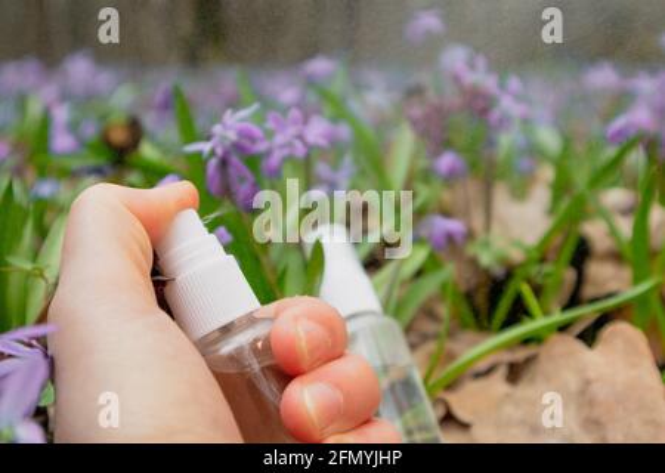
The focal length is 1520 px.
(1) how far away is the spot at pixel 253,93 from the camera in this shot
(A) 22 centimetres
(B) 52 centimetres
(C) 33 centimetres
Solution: (B) 52 centimetres
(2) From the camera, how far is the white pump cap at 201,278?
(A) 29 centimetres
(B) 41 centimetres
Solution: (B) 41 centimetres
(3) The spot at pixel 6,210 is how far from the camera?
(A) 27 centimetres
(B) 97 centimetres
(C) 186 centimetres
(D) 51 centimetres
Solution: (D) 51 centimetres
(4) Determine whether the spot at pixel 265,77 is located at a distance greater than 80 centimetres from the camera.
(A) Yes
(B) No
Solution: (B) No
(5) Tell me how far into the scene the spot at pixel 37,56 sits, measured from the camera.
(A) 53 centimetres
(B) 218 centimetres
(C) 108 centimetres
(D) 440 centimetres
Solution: (A) 53 centimetres
